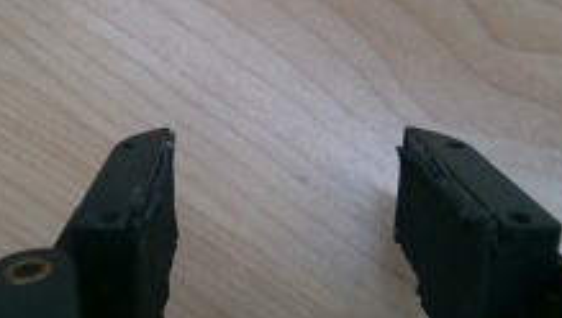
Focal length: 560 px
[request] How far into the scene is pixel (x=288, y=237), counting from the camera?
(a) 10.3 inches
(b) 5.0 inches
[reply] (b)
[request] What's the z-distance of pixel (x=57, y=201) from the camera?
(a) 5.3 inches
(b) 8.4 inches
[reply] (a)
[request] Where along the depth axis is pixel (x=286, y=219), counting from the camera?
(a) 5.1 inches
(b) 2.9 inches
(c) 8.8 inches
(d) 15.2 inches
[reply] (a)
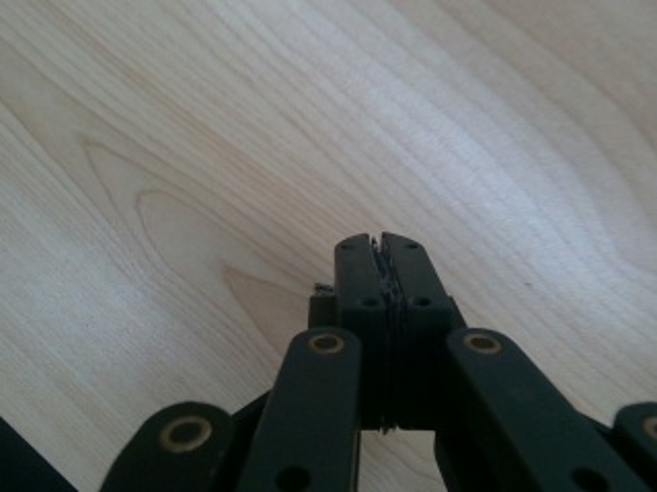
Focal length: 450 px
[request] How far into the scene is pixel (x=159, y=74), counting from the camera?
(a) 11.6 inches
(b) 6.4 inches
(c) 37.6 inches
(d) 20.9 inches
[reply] (b)
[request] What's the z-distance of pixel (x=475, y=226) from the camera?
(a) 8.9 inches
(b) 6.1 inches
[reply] (b)
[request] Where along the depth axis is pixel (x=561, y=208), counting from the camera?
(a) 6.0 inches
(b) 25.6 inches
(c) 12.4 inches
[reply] (a)
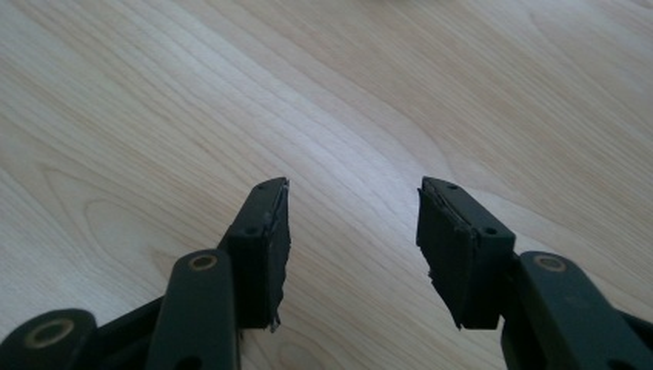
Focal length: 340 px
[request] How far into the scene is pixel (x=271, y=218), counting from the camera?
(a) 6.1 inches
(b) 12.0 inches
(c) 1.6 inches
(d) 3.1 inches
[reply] (d)
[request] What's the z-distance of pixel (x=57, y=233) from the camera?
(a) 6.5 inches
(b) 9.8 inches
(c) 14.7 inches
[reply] (a)
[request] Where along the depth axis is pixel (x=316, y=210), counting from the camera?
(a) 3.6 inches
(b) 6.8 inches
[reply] (b)
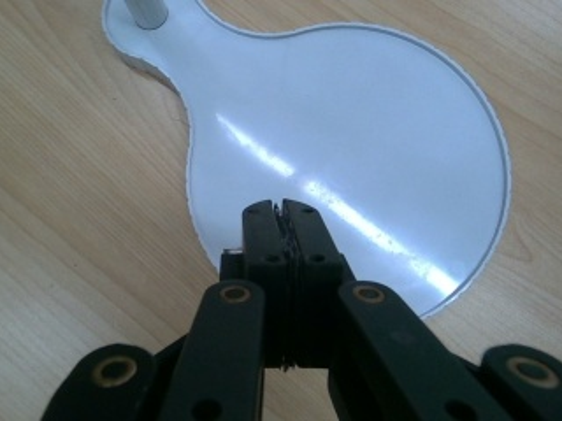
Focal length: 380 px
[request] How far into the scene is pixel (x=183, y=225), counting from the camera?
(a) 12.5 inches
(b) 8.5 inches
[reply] (b)
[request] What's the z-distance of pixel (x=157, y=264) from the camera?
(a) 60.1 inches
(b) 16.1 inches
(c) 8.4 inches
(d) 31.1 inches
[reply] (c)
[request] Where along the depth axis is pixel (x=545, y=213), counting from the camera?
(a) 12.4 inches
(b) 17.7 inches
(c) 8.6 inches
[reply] (c)
